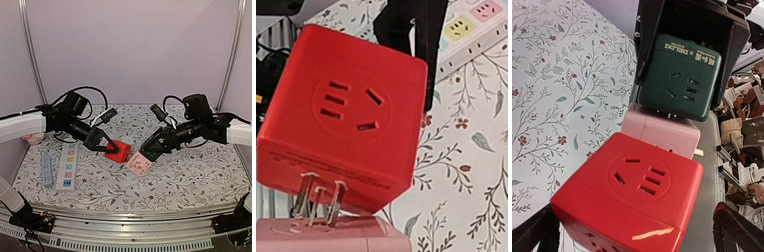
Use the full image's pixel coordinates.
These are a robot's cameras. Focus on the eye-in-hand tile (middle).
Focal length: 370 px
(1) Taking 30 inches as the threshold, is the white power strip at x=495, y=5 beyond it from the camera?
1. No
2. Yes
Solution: 1. No
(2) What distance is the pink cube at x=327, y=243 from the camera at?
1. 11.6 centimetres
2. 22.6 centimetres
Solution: 1. 11.6 centimetres
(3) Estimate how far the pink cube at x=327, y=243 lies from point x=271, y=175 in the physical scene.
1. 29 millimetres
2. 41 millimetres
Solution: 2. 41 millimetres
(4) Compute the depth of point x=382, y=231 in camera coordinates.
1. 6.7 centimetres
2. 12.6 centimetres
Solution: 2. 12.6 centimetres
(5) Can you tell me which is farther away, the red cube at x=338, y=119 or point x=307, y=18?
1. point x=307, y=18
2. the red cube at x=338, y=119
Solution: 1. point x=307, y=18
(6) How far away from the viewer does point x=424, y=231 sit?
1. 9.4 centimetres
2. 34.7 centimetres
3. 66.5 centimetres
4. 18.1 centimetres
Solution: 2. 34.7 centimetres
